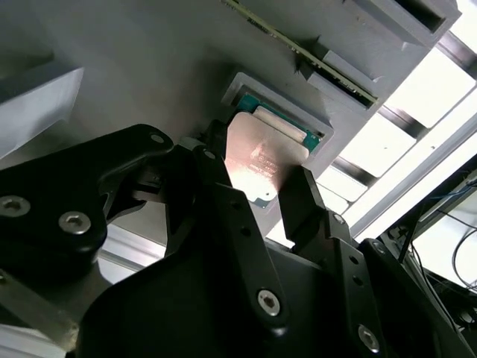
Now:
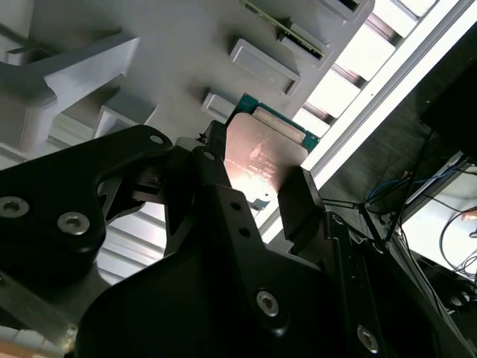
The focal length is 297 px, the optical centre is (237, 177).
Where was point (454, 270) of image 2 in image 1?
[467, 287]
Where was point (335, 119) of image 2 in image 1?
[376, 179]
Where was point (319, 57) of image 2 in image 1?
[367, 103]
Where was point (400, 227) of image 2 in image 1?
[411, 243]
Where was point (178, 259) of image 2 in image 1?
on the gripper
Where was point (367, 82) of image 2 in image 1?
[426, 130]
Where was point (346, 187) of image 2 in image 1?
hidden
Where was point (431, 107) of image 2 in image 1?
hidden
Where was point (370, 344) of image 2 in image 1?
on the gripper
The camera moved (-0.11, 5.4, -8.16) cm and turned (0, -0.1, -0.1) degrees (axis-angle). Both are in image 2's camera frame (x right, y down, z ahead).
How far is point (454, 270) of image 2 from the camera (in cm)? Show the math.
In image 1: (467, 287)
Lens distortion: small
Corrected for the turn = (467, 287) rotated by (0, 0.1, 0.1) degrees = (468, 288)
Parallax in y = 288 - 270 = 18 px
Pixels from centre = 288 - 177 = 111 px
Depth = (focal length * move down - pixels from centre * move ahead) / parallax = (297 * 5.4 - 111 * (-8.16)) / 18 = (1603.8 - (-905.76)) / 18 = 2509.56 / 18 = 139.4 cm
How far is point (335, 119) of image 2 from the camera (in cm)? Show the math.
In image 1: (376, 179)
Lens distortion: small
Corrected for the turn = (376, 179) rotated by (0, 0.1, 0.1) degrees = (377, 179)
Parallax in y = 179 - 119 = 60 px
Pixels from centre = 179 - 177 = 2 px
Depth = (focal length * move down - pixels from centre * move ahead) / parallax = (297 * 5.4 - 2 * (-8.16)) / 60 = (1603.8 - (-16.32)) / 60 = 1620.12 / 60 = 27.0 cm
